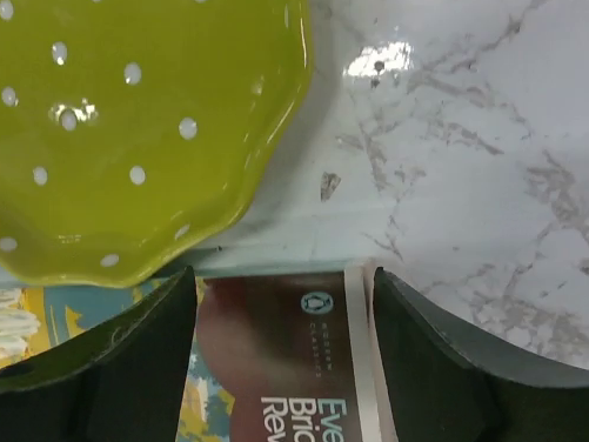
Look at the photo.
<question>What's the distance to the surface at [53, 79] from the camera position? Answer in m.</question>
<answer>roughly 0.179 m</answer>
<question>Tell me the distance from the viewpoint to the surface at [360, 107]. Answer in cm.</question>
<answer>roughly 15.7 cm</answer>
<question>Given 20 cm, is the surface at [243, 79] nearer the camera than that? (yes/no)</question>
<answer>yes</answer>
